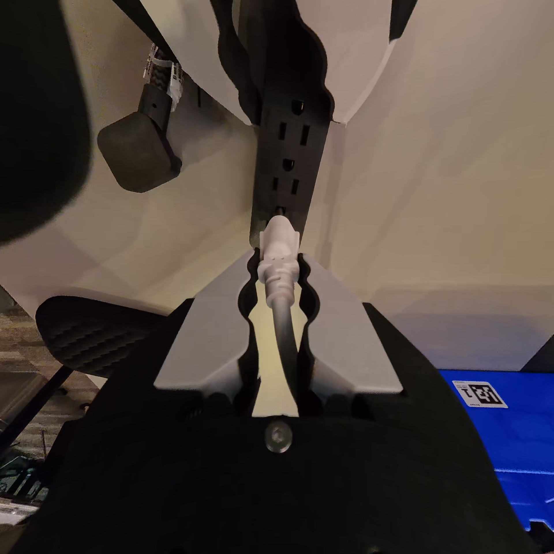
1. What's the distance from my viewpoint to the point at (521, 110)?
Around 13.9 centimeters.
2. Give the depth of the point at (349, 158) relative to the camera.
Around 15.8 centimeters.
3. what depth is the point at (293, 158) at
Around 13.8 centimeters.
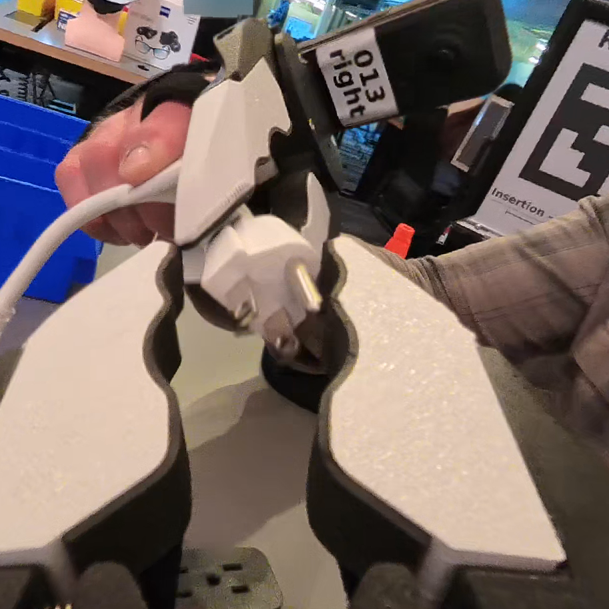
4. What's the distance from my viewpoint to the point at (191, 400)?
Around 40.0 centimeters.
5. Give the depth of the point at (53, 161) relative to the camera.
Around 54.9 centimeters.
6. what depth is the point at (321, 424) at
Around 7.9 centimeters.
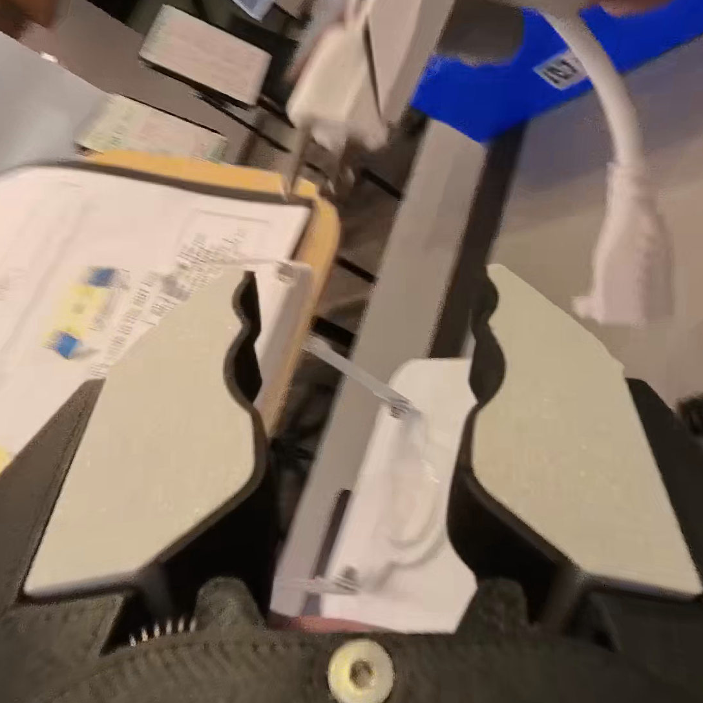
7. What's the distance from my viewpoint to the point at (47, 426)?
Around 8.3 centimeters.
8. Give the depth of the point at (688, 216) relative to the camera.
Around 29.3 centimeters.
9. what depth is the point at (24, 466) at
Around 7.7 centimeters.
